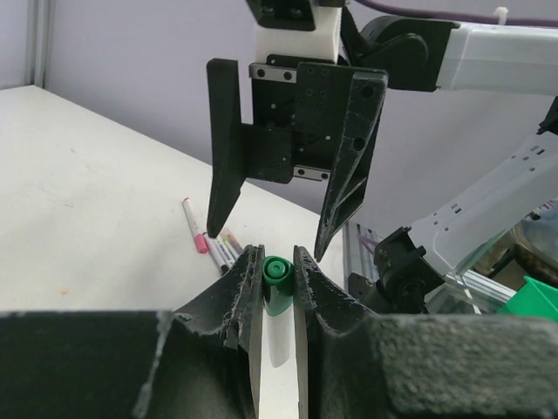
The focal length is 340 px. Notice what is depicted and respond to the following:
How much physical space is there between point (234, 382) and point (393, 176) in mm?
710

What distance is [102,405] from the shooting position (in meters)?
0.029

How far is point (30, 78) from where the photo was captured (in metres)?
0.708

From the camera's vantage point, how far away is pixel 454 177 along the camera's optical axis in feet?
2.284

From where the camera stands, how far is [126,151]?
2.056ft

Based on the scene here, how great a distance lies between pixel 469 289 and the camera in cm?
74.1

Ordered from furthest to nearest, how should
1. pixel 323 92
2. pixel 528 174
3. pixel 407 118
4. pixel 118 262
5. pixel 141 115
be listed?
pixel 141 115
pixel 407 118
pixel 118 262
pixel 528 174
pixel 323 92

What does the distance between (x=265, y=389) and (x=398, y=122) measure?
0.534 meters

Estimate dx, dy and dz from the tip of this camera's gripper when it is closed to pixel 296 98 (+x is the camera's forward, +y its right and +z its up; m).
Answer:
(0.093, 0.012, 0.099)

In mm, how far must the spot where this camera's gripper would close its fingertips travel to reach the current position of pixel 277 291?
23

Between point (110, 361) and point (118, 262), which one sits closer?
point (110, 361)

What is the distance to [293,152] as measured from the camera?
0.899ft

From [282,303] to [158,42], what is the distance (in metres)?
0.680

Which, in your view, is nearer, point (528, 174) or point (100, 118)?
point (528, 174)

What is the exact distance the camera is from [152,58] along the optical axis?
67.5 cm

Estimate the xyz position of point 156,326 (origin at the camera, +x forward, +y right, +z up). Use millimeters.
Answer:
(33, -12, -11)

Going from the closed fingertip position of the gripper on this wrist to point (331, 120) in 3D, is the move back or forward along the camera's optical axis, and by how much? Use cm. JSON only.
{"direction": "forward", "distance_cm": 9.6}

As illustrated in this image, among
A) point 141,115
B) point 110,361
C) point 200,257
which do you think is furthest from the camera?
point 141,115

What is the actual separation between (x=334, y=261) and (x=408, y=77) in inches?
15.11

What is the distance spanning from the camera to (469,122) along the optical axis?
0.640 metres

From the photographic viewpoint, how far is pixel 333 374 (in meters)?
0.051

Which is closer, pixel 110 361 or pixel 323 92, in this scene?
pixel 110 361

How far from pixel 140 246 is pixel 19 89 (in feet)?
1.553

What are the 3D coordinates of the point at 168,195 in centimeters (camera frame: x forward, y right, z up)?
(56.8, -18.4, 3.0)

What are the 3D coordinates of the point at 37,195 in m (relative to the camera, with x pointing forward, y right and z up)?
(0.447, -0.319, 0.024)

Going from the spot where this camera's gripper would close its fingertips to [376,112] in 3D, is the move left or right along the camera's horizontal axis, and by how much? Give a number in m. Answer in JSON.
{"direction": "right", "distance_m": 0.061}

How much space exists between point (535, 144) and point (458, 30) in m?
0.186
